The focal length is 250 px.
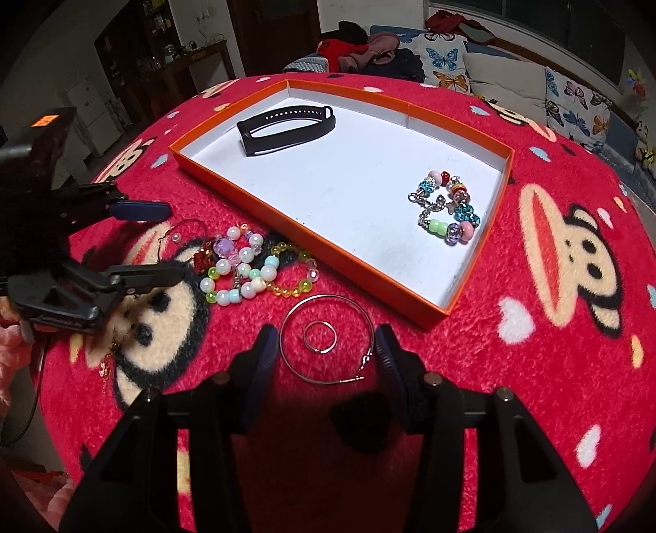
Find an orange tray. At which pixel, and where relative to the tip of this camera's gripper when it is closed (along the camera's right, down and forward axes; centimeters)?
(311, 242), offset (-1.1, -5.1, 1.1)

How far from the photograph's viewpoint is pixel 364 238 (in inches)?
6.41

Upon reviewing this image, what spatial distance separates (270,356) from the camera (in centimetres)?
10.5

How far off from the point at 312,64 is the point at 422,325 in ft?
4.523

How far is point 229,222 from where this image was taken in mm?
182

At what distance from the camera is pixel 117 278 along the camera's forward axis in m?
0.114

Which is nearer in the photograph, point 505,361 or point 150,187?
point 505,361

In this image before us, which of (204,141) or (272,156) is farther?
(204,141)

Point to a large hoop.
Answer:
(328, 340)

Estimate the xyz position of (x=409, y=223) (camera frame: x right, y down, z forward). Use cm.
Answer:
(5.5, -3.0, 16.6)

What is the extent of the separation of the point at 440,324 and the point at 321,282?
74 mm

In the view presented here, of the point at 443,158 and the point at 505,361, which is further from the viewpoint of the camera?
the point at 443,158

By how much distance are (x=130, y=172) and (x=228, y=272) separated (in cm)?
30.9

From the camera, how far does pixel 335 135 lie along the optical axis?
0.759 feet

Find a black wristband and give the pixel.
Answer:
(286, 127)

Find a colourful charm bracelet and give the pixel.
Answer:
(449,209)

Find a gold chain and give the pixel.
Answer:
(104,371)

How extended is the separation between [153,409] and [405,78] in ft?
4.758

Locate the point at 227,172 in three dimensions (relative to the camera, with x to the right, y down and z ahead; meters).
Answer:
(-0.099, -0.092, 0.216)

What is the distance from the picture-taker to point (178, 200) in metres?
0.208

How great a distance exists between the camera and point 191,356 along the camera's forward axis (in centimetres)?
12.8

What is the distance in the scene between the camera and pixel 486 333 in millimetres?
123
